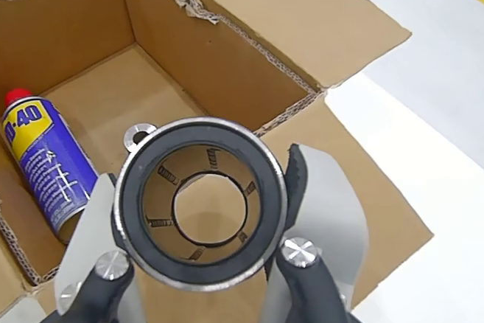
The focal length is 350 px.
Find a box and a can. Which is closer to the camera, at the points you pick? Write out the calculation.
Box: pixel (162, 16), depth: about 38.2 cm
Can: pixel (60, 175), depth: about 33.3 cm
Depths: 33.3 < 38.2
Answer: can
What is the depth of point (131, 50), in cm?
48.7
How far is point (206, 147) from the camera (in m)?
0.106
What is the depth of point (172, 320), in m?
0.201
